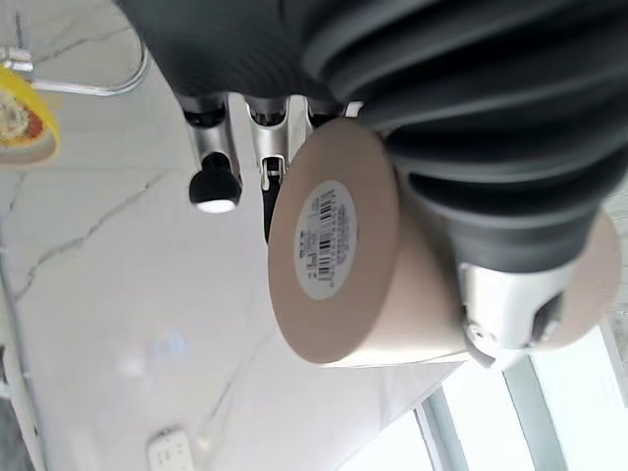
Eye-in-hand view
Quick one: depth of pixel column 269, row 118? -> 11.6 centimetres
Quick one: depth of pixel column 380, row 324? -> 8.2 centimetres
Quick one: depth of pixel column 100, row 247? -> 60.7 centimetres
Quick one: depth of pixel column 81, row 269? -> 58.1 centimetres
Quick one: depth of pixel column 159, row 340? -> 62.4 centimetres
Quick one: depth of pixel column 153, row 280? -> 64.6 centimetres
